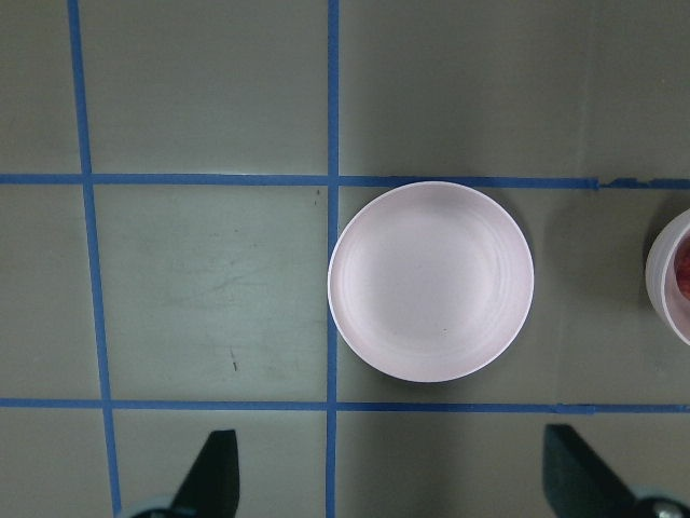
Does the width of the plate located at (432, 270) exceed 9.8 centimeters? Yep.
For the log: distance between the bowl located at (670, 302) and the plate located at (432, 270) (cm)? ~24.6 centimeters.
